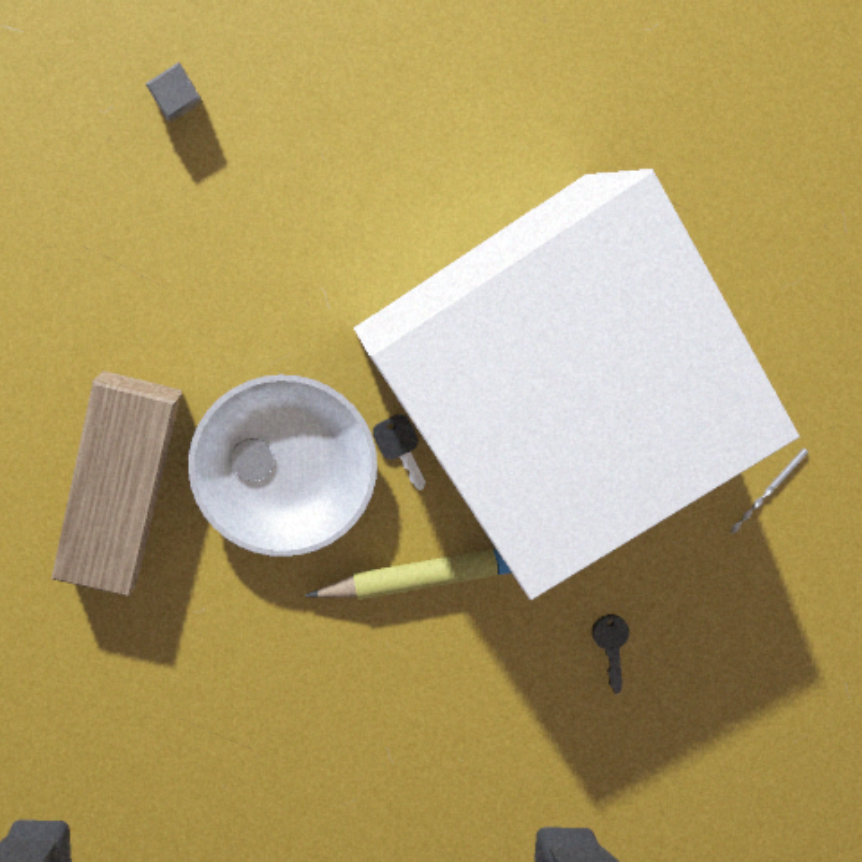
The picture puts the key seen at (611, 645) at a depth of 51.1 centimetres.
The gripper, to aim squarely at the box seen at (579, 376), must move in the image up.
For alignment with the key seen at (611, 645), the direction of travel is right.
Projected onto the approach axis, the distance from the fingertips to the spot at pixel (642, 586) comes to 35.3 centimetres.
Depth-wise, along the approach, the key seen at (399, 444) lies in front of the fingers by 34.7 centimetres.
